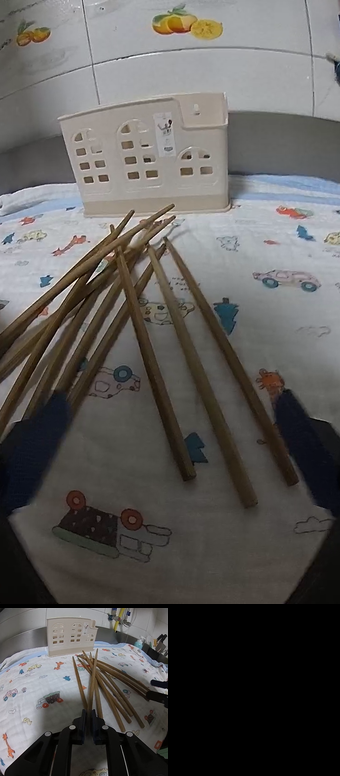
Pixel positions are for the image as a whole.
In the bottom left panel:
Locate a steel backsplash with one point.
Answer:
(17, 639)

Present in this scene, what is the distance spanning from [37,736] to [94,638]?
35.2cm

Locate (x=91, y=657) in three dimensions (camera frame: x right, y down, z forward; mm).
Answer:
(23, -119, 252)

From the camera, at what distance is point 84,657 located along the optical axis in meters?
0.25

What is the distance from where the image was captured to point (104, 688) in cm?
16.5

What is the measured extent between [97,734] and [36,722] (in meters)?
0.10

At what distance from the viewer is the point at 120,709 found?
0.14 metres

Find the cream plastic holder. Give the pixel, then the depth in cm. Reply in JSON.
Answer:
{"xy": [71, 636], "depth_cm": 22.0}

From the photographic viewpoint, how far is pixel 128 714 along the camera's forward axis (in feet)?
0.44

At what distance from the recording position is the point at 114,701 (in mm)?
147

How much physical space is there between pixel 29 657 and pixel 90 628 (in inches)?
9.98

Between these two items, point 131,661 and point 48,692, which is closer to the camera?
point 48,692

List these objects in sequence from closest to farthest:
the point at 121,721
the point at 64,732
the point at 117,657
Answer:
1. the point at 64,732
2. the point at 121,721
3. the point at 117,657

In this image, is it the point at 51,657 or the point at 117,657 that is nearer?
the point at 51,657

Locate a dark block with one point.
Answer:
[152, 652]

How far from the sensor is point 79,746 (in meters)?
0.09

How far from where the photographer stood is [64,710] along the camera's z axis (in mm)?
129

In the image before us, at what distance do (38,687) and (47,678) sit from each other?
1.30 inches

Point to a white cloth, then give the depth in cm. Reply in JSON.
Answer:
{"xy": [27, 684], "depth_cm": 15.7}

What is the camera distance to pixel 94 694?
158mm

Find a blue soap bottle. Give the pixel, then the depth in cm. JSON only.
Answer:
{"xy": [138, 643], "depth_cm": 39.8}

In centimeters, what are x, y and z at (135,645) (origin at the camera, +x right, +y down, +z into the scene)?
(37.6, -34.9, 42.4)
